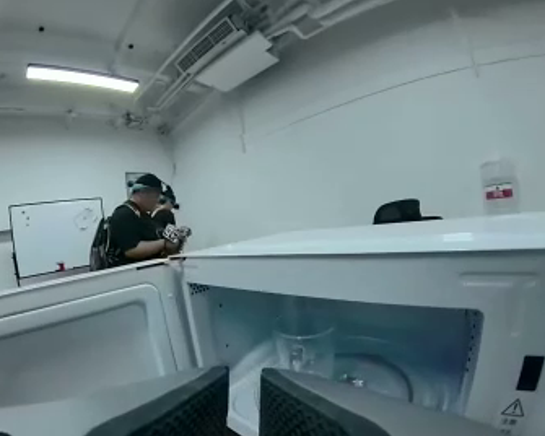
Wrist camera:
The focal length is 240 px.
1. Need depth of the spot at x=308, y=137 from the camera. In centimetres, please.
260.7 cm
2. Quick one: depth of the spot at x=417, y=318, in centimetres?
32.6 cm
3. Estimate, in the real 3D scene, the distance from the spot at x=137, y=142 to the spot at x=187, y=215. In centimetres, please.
154.3 cm
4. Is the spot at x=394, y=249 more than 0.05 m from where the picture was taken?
yes
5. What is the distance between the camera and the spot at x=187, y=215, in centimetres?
401.9 cm
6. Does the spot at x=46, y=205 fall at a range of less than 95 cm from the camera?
no
